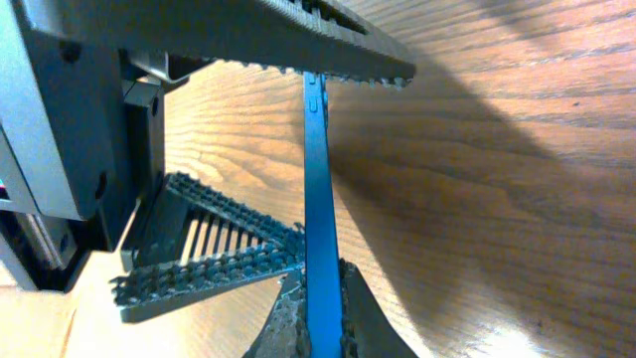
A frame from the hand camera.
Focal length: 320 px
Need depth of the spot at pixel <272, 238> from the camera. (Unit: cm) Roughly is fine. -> About 15 cm.
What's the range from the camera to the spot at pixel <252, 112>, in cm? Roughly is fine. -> Close to 28 cm.
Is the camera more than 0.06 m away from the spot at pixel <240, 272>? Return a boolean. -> True
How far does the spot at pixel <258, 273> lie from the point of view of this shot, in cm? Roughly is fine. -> Maybe 14 cm.
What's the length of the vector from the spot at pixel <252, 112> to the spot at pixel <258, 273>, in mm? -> Estimated: 180 mm.
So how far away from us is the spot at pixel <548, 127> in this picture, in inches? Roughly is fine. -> Looks like 5 in.
